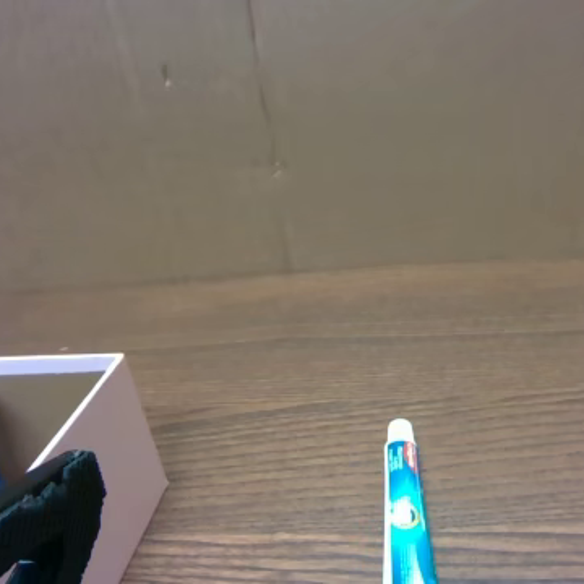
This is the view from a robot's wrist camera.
The lateral correction needed for the toothpaste tube seen at x=407, y=544 is to the right.
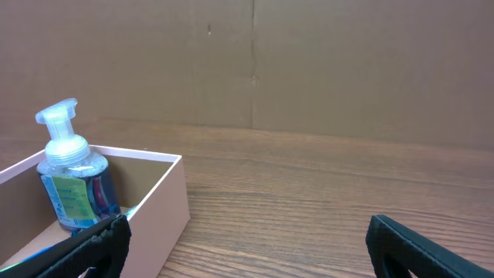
The lateral correction needed for the box seen at x=148, y=177 is to the left.
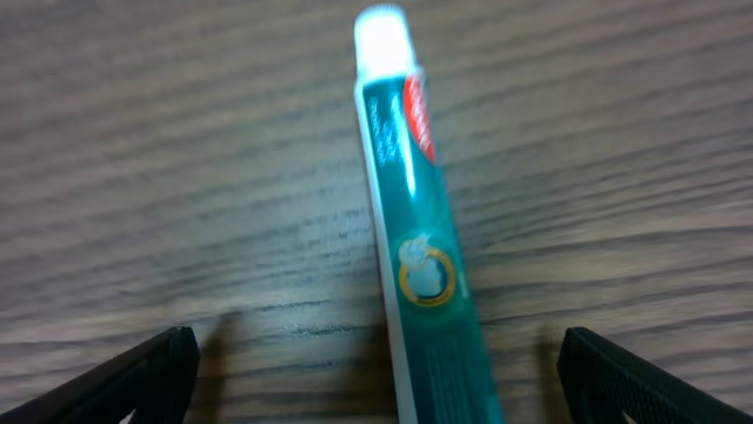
The lateral correction needed for the toothpaste tube seen at x=445, y=389 is to the right.
